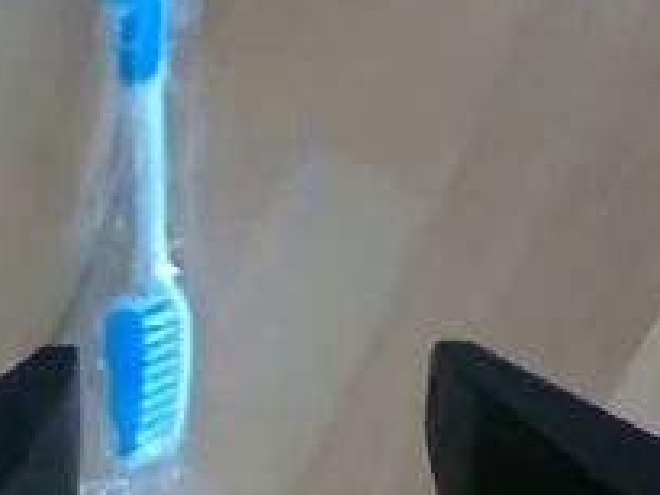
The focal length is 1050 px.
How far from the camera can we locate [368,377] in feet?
0.623

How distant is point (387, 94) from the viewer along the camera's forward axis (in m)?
0.176

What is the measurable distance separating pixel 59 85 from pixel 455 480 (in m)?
0.101

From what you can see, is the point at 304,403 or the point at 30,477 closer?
the point at 30,477

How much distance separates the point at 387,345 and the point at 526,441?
3.94 inches

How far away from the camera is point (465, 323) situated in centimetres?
18.8

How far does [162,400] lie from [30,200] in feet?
0.135

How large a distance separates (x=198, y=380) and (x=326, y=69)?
60 millimetres

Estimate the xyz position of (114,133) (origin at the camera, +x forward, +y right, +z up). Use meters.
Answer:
(0.174, -0.037, 0.019)

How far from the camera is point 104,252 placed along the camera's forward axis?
0.180m

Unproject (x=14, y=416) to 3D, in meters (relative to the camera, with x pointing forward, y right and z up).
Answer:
(0.083, -0.026, -0.014)

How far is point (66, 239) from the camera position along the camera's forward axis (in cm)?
17.9

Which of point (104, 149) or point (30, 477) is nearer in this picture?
point (30, 477)

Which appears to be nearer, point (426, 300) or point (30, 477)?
point (30, 477)

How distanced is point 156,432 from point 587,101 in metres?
0.091

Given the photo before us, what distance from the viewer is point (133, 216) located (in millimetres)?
178

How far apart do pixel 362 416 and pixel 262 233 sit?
0.039 meters

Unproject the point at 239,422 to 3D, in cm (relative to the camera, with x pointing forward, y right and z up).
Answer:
(19.0, -1.7, -3.2)

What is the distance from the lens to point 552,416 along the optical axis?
0.092 metres

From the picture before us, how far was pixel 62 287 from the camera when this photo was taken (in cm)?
18.1

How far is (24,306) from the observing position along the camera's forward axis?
0.181 metres
